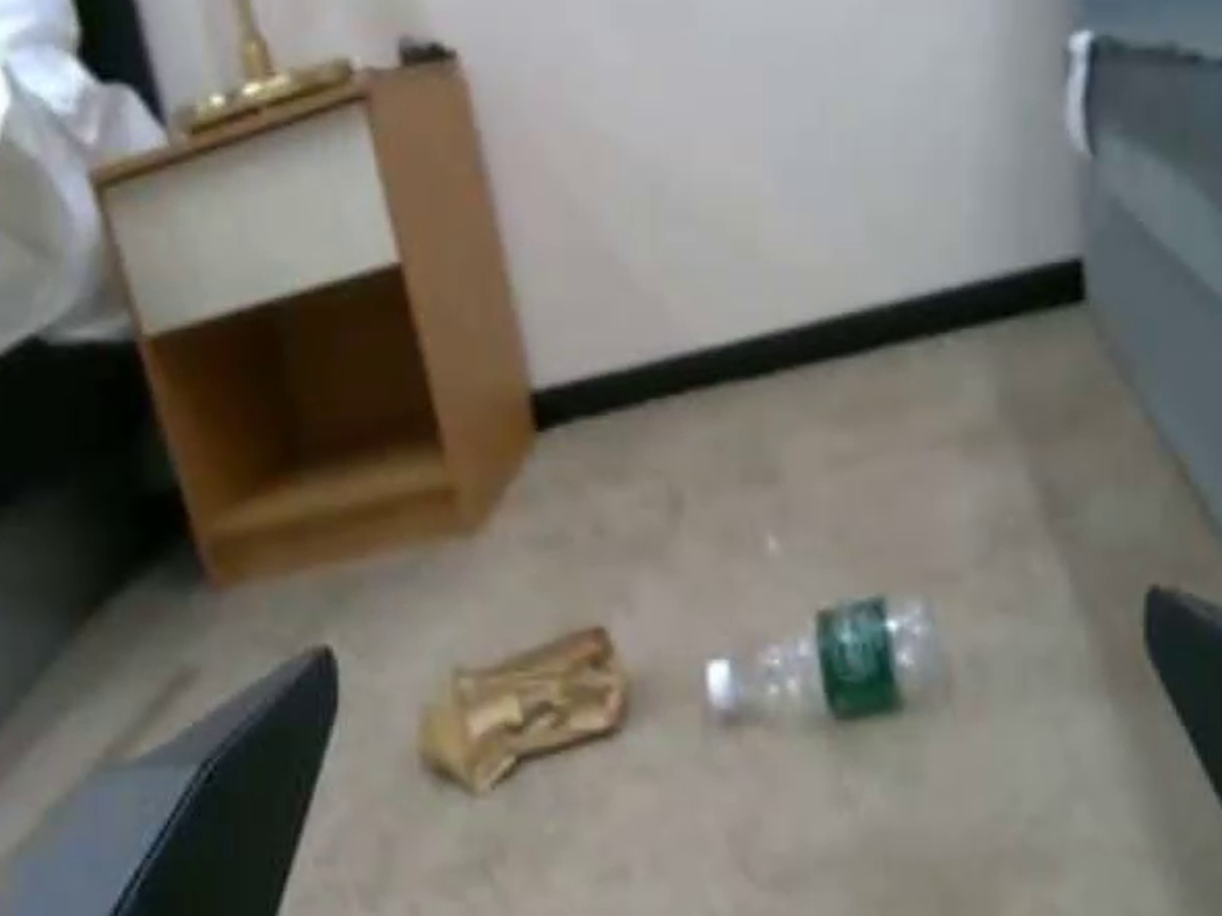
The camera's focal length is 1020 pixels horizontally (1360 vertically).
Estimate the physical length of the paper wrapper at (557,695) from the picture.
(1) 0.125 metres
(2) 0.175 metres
(2) 0.175 metres
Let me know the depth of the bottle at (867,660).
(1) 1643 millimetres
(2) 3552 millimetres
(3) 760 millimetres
(3) 760 millimetres
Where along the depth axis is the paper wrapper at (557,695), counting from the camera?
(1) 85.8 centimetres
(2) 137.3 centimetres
(1) 85.8 centimetres
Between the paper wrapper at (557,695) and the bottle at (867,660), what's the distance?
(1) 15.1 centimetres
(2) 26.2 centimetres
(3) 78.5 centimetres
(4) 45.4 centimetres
(2) 26.2 centimetres
